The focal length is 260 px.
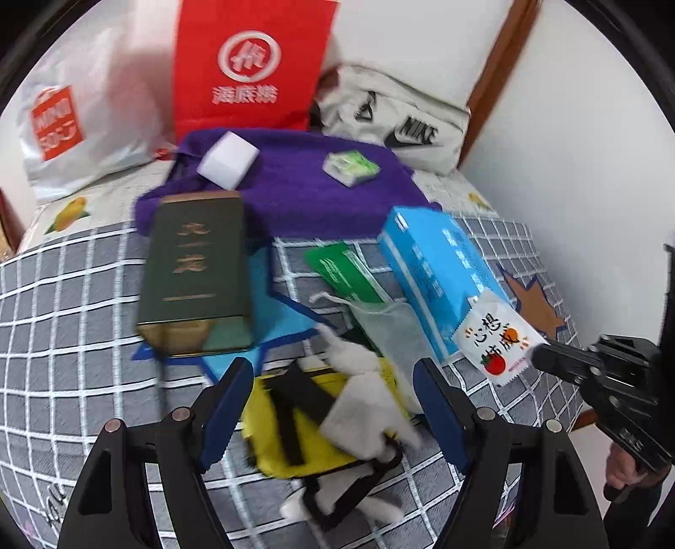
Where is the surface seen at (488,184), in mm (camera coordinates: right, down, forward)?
(450, -317, 605)

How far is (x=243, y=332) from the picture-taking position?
0.162 m

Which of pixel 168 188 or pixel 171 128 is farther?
pixel 171 128

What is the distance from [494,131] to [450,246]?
0.606m

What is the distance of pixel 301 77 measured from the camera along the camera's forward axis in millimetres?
291

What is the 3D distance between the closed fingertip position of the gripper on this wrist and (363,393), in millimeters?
28

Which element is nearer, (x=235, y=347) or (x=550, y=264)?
(x=235, y=347)

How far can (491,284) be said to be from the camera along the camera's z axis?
0.732 feet

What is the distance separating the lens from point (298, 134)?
0.351 metres

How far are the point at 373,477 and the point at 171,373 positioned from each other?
0.518 ft

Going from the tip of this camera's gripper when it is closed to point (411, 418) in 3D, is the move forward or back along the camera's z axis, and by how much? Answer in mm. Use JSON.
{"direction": "forward", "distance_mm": 58}

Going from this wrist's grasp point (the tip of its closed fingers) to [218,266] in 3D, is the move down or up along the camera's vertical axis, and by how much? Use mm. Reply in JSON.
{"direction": "up", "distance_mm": 52}

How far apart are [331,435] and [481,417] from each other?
0.084 m

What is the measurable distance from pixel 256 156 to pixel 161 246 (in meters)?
0.250

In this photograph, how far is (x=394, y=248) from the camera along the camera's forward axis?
26.6 cm

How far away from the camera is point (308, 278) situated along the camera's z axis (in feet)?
0.784

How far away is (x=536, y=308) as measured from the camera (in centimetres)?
32.3

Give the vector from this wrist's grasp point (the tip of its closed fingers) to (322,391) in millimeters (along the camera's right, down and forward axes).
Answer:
(-6, 25, 20)

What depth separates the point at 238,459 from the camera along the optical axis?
142 mm

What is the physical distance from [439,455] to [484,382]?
0.094 meters

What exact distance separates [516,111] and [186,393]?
34.11 inches

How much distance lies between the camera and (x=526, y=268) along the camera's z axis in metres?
0.384

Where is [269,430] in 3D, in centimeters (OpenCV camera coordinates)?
(-3.7, 7.8, 13.1)

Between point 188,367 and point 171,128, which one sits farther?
point 171,128

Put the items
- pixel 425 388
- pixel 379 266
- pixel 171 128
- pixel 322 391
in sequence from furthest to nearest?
pixel 171 128 → pixel 379 266 → pixel 322 391 → pixel 425 388

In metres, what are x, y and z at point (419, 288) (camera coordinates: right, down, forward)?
(0.082, -0.005, 0.237)

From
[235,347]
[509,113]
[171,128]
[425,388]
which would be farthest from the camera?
[509,113]
